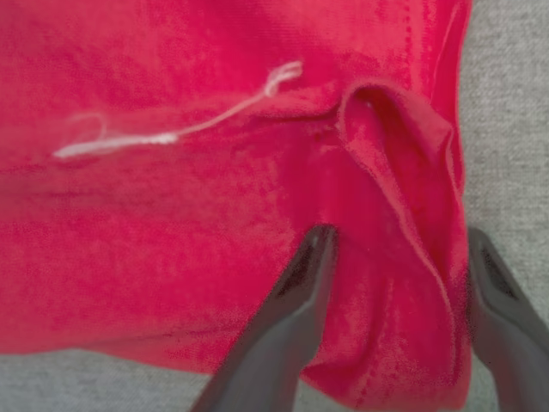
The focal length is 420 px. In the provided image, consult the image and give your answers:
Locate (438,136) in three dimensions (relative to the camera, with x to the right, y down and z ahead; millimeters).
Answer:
(36, -15, 88)

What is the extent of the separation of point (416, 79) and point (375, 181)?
0.082 feet

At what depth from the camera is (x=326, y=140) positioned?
9.9 cm

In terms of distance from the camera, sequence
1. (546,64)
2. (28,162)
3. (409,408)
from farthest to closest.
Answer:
1. (28,162)
2. (409,408)
3. (546,64)

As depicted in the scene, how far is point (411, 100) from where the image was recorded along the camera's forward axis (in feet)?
0.283

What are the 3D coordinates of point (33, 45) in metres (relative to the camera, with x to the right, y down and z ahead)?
(-0.061, -0.041, 0.123)

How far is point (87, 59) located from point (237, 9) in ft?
0.137

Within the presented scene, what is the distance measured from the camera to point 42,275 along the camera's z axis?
0.136 meters

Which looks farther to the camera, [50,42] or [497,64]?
[50,42]

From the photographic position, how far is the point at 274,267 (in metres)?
0.111

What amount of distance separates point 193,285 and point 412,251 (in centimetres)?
5.8

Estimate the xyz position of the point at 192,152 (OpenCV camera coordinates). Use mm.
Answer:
(-20, -13, 112)

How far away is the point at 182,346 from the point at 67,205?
0.049m

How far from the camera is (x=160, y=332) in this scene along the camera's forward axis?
0.408ft

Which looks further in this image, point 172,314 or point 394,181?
point 172,314

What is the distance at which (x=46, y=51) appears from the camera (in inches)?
4.81

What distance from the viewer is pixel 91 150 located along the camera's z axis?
0.119 metres

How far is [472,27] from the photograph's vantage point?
0.283ft

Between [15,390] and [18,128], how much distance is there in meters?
0.080

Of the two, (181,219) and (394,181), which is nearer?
(394,181)

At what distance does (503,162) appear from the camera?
0.087 m

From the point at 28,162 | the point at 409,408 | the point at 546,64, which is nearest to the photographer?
the point at 546,64

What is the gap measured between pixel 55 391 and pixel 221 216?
0.258ft
